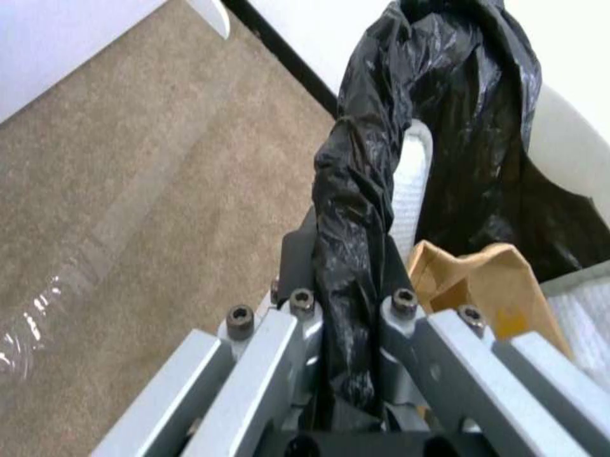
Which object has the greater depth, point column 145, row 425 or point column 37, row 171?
point column 37, row 171

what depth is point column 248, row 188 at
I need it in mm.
689mm

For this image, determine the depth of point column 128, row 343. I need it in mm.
452mm

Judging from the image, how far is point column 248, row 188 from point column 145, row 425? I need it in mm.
642mm

